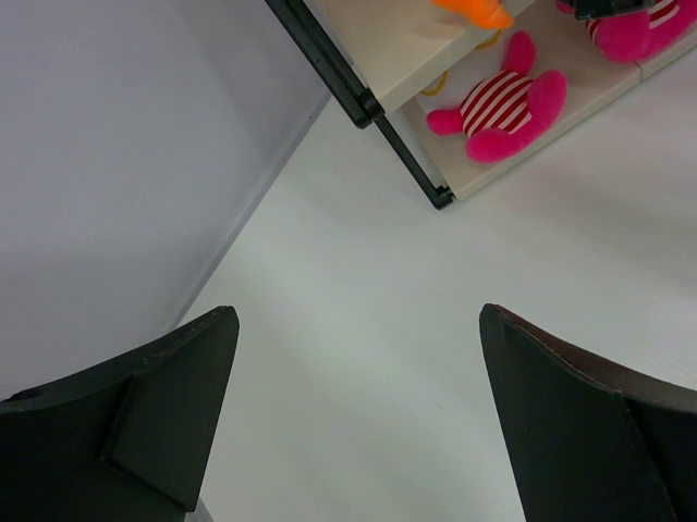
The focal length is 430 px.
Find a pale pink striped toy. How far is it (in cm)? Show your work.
Location: (509, 108)
Endpoints: (480, 82), (533, 139)
Span in pixels = sqrt((533 - 480)**2 + (139 - 82)**2) = 78 px
Real span ~ 8.3 cm
Depth = focal length * real span / span in pixels = 430 * 8.3 / 78 = 45.8 cm
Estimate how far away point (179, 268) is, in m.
0.71
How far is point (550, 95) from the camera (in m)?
0.42
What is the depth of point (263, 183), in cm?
71.9
